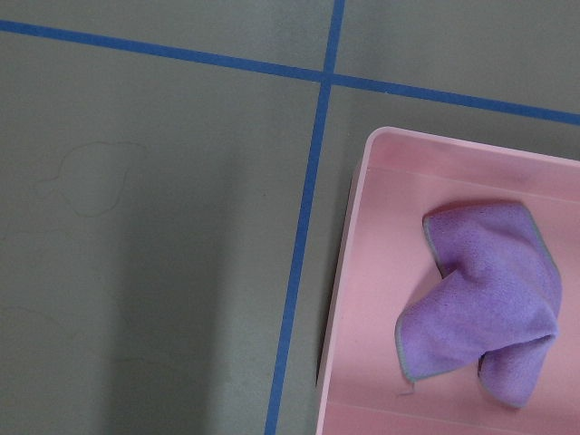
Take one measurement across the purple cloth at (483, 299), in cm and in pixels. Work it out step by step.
True span ≈ 14.6 cm
Opposite edges: (468, 363), (508, 203)
Span in pixels = sqrt((508 - 468)^2 + (363 - 203)^2) = 165 px
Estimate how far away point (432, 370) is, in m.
0.376
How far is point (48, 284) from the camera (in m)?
0.385
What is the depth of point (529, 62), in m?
0.395
